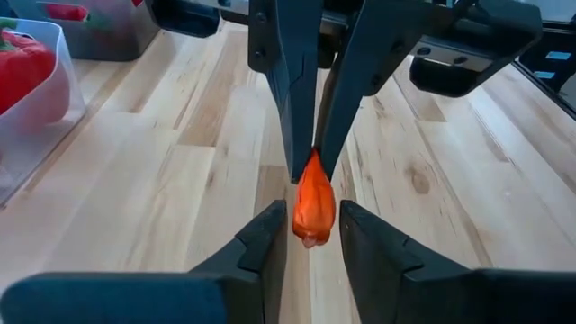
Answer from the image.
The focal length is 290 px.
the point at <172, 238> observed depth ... 0.211 m
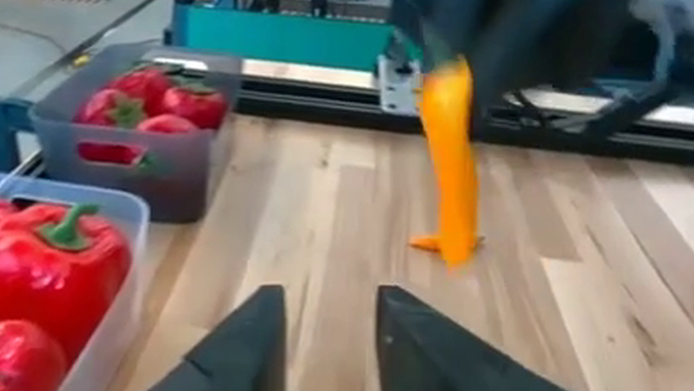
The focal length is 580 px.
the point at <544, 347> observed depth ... 0.384 m
